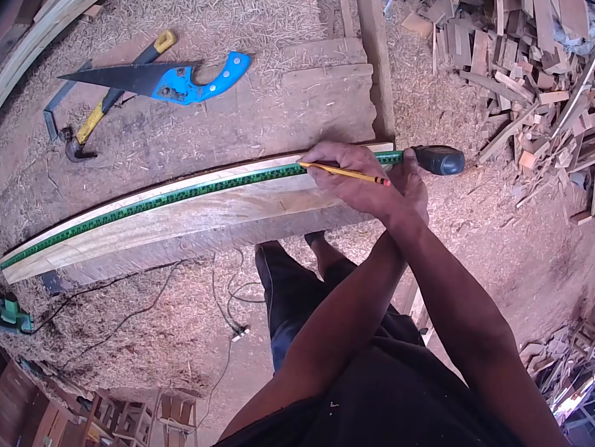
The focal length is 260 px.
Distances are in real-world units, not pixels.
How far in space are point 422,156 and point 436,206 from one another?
94.4 centimetres

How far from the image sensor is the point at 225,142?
0.441 meters

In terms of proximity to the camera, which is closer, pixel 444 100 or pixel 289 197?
pixel 289 197

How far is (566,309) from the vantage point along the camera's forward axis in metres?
1.629

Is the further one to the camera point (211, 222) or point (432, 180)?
point (432, 180)

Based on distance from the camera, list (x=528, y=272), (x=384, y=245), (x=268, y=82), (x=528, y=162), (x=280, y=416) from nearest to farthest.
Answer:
(x=280, y=416), (x=384, y=245), (x=268, y=82), (x=528, y=162), (x=528, y=272)

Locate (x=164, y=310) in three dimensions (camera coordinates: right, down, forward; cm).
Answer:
(-72.4, 43.8, 121.5)

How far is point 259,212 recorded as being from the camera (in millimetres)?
470

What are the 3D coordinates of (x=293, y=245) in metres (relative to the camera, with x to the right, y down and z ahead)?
(-0.018, 0.110, 1.308)

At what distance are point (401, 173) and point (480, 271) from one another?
1.492 metres

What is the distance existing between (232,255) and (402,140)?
38.38 inches

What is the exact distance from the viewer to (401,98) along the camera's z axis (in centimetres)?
81.5

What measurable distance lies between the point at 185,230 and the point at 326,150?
0.987ft

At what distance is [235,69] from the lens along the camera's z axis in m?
0.372

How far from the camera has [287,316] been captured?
62.3 cm

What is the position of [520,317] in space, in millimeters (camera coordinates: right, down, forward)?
(1917, 800, 1563)

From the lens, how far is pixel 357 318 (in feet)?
1.063

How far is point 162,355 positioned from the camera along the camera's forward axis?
1268 millimetres

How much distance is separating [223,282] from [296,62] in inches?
47.27

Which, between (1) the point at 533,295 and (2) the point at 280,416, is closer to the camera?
(2) the point at 280,416

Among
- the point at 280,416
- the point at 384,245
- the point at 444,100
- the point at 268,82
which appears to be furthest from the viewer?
the point at 444,100

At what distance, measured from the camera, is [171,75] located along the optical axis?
366 millimetres

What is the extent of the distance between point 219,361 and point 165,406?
56.0cm
